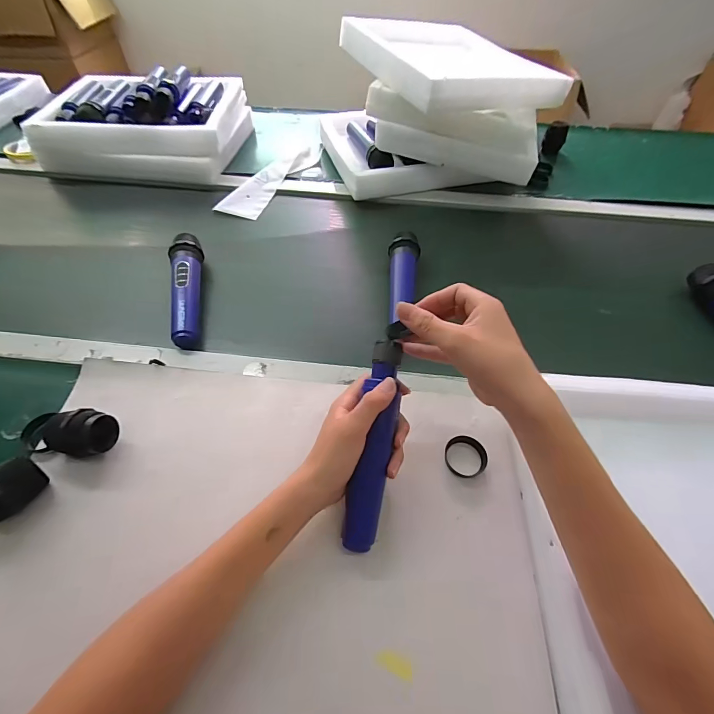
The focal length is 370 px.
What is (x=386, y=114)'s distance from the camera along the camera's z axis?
0.663m

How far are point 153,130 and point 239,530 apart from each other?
710 mm

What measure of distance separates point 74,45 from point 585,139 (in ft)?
7.508

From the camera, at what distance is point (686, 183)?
775 mm

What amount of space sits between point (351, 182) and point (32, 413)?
598 millimetres

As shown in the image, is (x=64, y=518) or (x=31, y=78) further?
(x=31, y=78)

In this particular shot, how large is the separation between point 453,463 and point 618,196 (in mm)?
734

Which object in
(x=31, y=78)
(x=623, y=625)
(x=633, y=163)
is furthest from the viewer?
(x=31, y=78)

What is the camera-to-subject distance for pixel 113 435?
39.0cm

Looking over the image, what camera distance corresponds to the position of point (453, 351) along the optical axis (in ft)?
0.983

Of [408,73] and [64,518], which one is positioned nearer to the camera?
[64,518]

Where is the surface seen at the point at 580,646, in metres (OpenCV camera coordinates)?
(0.166, 0.215, 0.277)

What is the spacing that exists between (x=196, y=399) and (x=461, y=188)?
631 millimetres

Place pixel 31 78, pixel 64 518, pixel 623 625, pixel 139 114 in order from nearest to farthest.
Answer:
pixel 623 625 → pixel 64 518 → pixel 139 114 → pixel 31 78

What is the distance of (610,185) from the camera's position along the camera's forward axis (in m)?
0.791

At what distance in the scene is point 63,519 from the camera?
0.364 m

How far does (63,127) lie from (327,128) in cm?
48.4

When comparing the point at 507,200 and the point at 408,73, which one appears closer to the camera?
the point at 408,73

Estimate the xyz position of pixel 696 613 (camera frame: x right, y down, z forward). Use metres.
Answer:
(0.220, 0.166, 0.242)

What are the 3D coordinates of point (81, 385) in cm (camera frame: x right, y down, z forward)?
(-32.7, 3.4, 44.3)

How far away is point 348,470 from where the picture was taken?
327 mm

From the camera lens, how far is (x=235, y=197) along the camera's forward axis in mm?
709

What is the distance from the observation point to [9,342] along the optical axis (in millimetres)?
485
